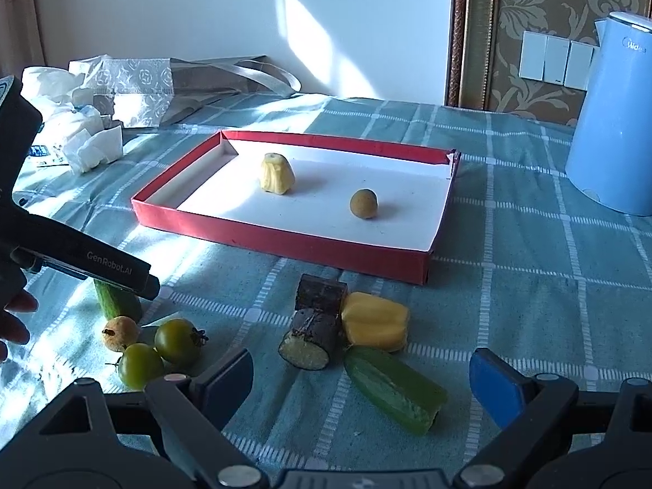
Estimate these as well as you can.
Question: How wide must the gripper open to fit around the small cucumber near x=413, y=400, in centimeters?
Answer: Roughly 3.3 cm

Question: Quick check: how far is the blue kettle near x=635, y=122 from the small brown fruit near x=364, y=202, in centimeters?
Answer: Roughly 32.5 cm

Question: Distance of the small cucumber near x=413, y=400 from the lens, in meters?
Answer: Roughly 0.232 m

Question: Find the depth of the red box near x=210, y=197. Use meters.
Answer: Roughly 0.448 m

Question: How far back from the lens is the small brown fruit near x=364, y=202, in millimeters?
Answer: Roughly 399 mm

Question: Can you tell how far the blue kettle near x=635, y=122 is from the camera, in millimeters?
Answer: Roughly 379 mm

